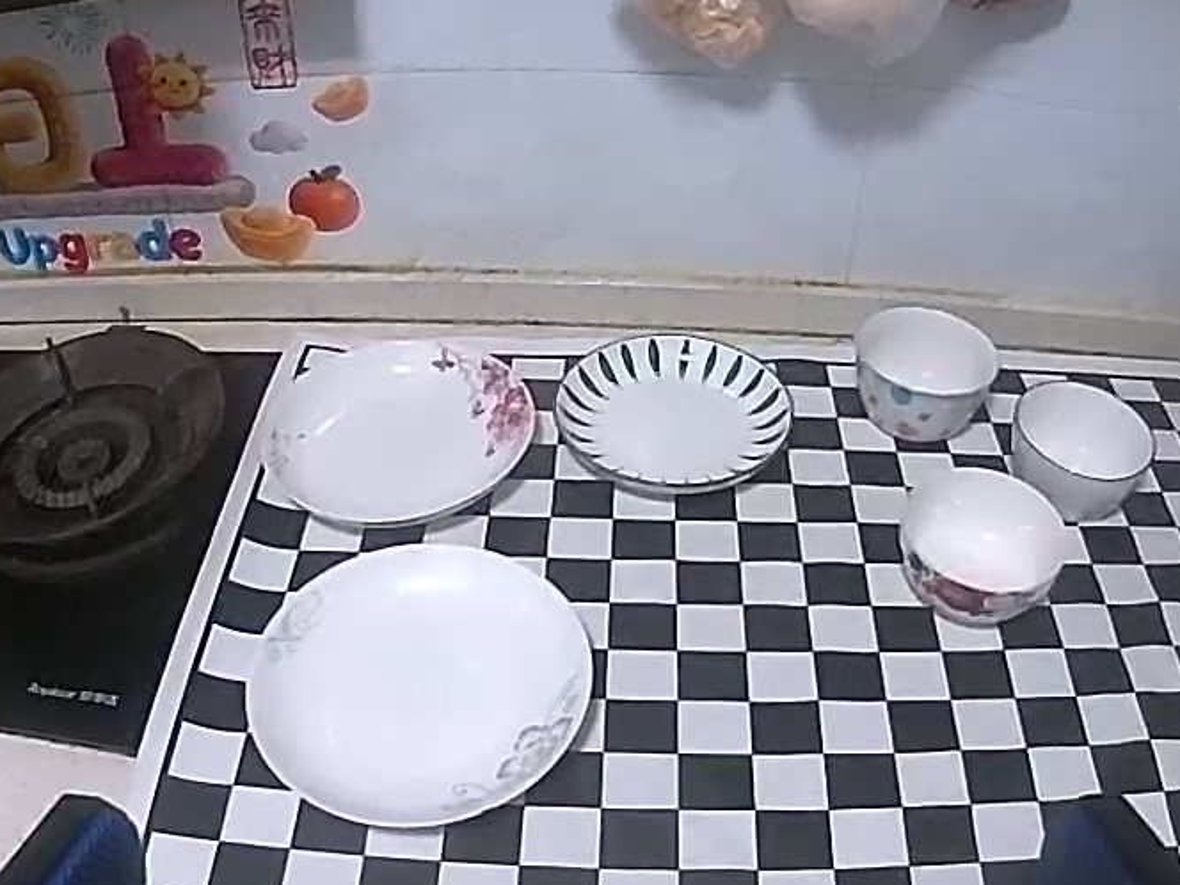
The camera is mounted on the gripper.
what move in the camera's directions, left/right, up/down and forward/back, gets the plain white plate at pixel x=416, y=683 to where the checkered cloth at pixel x=814, y=784 is?
a. left: 23.7 centimetres, then down: 5.0 centimetres, then back: 5.7 centimetres
b. right: 23.7 centimetres, then up: 5.0 centimetres, then back: 5.7 centimetres
c. right: 23.7 centimetres, then down: 5.0 centimetres, then back: 5.7 centimetres
d. left: 23.7 centimetres, then up: 5.0 centimetres, then back: 5.7 centimetres
Answer: c
From the camera's view, to reach the flowered plate at pixel x=400, y=430, which way must the white bowl at pixel x=1084, y=452 travel horizontally?
a. left
b. right
Answer: a
From the camera's view, compared with the striped plate at pixel x=670, y=413, is the plain white plate at pixel x=416, y=683 right or left?
a. left
b. right
Answer: a
Considering the location of the flowered plate at pixel x=400, y=430, what displacement along the camera's left/right, up/down and forward/back would the flowered bowl at pixel x=987, y=542 need to reach it?
a. right: 40.2 centimetres, then down: 7.8 centimetres, then forward: 16.9 centimetres
b. left: 40.2 centimetres, then down: 7.8 centimetres, then forward: 16.9 centimetres
c. right: 40.2 centimetres, then up: 7.8 centimetres, then forward: 16.9 centimetres
d. left: 40.2 centimetres, then up: 7.8 centimetres, then forward: 16.9 centimetres
Answer: d
Which way across the photo must the flowered plate at pixel x=400, y=430 be dragged so that it reaches the dotted bowl at pixel x=923, y=375? Select right or left.
a. right
b. left
Answer: a
If the robot picked up the checkered cloth at pixel x=814, y=784 and carried it over to the striped plate at pixel x=670, y=413, would it move up or down in the image?
a. up
b. down
Answer: a
